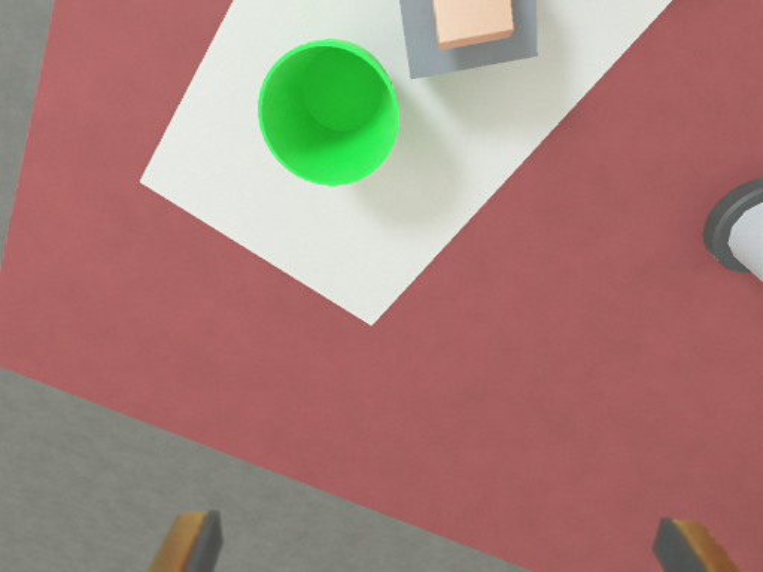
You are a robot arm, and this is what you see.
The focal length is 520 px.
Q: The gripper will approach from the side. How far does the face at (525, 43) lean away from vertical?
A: 90°
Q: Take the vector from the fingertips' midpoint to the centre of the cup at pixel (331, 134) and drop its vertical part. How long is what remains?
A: 0.058 m
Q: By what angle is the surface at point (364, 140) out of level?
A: 81°
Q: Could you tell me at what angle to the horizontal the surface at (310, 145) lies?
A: 82°
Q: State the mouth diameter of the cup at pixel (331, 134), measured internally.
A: 0.091 m
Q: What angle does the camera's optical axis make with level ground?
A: 58°
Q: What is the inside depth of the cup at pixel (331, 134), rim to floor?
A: 0.094 m
